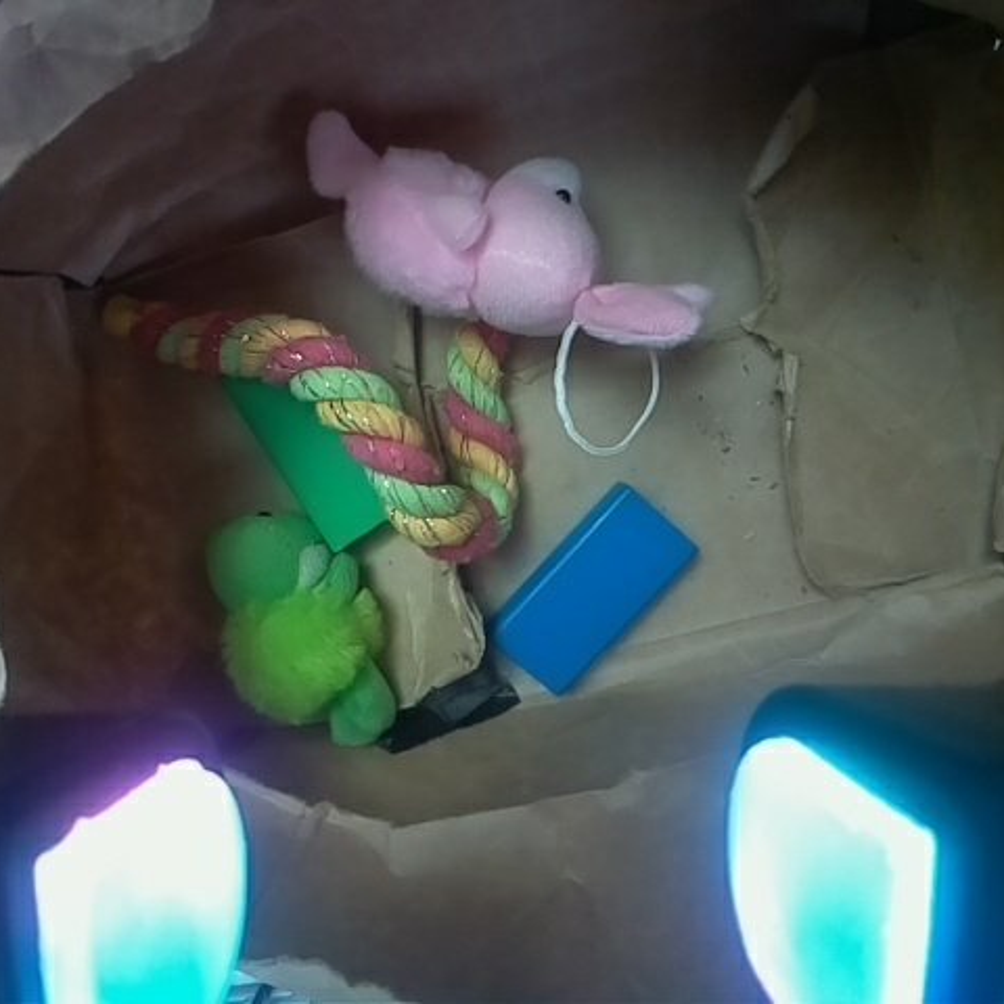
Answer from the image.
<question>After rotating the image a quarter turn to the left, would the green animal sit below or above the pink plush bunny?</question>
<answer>Below.</answer>
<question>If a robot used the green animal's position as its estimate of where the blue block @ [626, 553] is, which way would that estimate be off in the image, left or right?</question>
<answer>Left.</answer>
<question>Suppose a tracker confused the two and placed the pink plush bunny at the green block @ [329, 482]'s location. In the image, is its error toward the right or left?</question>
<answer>Left.</answer>
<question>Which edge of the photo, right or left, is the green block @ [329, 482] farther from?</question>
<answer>Right.</answer>
